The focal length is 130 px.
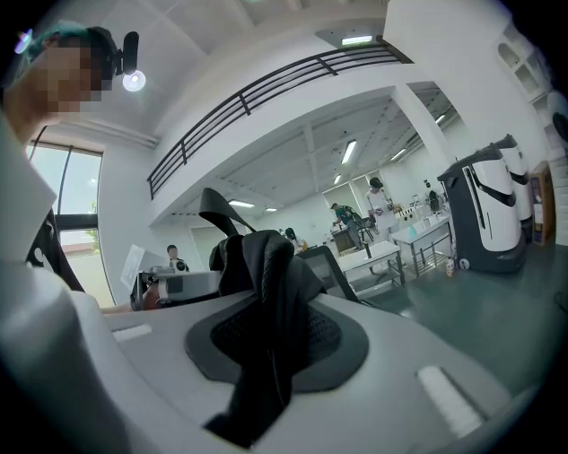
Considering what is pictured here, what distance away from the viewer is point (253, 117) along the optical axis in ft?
5.337

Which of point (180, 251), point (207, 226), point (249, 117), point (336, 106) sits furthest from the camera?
point (207, 226)

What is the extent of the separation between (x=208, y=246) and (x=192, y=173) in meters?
3.013

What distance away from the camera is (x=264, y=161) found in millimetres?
2757

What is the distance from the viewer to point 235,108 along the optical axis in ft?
6.189

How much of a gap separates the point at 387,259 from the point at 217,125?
11.064 ft

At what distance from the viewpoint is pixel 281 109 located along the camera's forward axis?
1.517 metres

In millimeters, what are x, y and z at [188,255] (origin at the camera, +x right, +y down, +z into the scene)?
(-2791, 851, 3477)

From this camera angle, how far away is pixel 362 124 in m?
2.393

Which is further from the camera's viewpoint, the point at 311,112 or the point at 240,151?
the point at 240,151

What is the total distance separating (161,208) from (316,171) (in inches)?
171.32

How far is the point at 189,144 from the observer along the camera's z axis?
87.30 inches

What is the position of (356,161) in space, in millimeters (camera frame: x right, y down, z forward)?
(2864, -2531, 4677)

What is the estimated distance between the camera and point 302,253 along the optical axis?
72.8 centimetres

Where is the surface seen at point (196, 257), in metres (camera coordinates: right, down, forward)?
(-2.700, 0.944, 3.708)

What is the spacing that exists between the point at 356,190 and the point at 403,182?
2.305 meters

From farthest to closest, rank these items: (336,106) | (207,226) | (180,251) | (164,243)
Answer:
1. (207,226)
2. (180,251)
3. (164,243)
4. (336,106)

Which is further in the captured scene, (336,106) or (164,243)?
(164,243)

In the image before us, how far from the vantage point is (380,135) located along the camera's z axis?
2863mm

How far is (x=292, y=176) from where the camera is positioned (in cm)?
405.8

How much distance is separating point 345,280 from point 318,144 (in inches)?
123.14

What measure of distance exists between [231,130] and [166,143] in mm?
2669

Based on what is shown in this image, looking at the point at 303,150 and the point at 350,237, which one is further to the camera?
the point at 350,237
